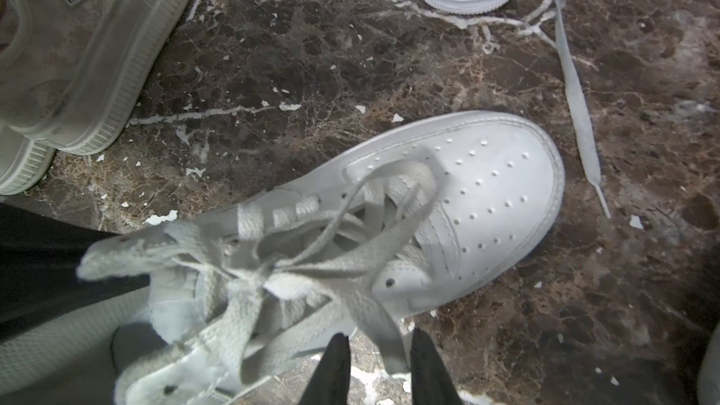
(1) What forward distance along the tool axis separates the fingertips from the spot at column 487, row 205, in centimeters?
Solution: 6.4
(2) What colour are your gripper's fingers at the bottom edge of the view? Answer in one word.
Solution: Black
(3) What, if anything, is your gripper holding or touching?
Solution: Possibly touching a shoelace end
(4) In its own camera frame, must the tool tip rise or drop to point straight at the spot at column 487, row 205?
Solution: up
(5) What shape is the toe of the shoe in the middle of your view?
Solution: The toe of the shoe is rounded.
